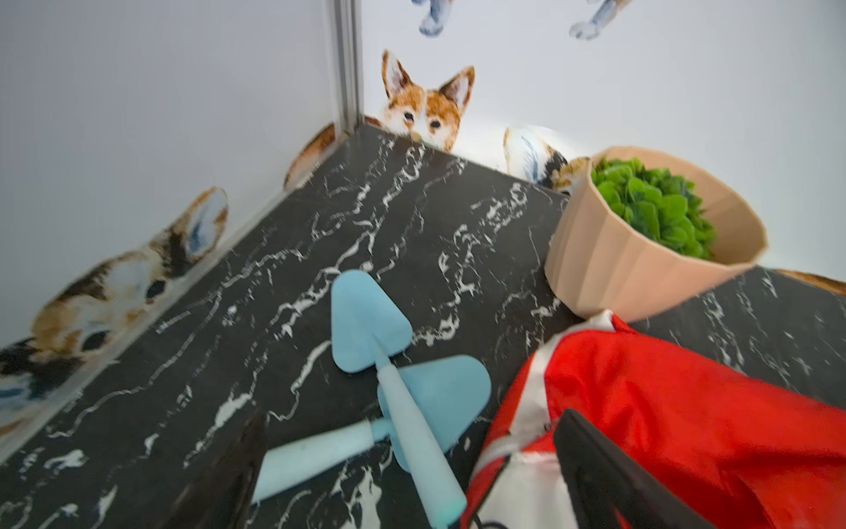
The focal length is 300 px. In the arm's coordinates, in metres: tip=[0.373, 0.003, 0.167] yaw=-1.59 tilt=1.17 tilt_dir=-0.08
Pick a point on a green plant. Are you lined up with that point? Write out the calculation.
Green plant: pixel (650, 197)
Going straight down, the gripper lands at: (386, 479)
Offset right in the image ≈ 0.190 m
Offset up in the image ≈ 0.161 m
Image right, in the arm's axes = (cos(yaw), sin(yaw)) = (cos(-1.59), sin(-1.59)) = (-0.019, -1.000)
Image up, in the arm's axes = (-sin(yaw), cos(yaw)) = (1.000, -0.019)
Move = offset right × image right + offset up × image up = 0.190 × (-0.019, -1.000) + 0.161 × (1.000, -0.019) = (0.157, -0.193) m
Target = tip + move = (0.373, 0.003) + (0.157, -0.193) = (0.530, -0.190) m
Length of the move = √(0.157² + (-0.193)²) = 0.249 m
Lined up (within 0.02 m)? 0.249 ≥ 0.02, so no
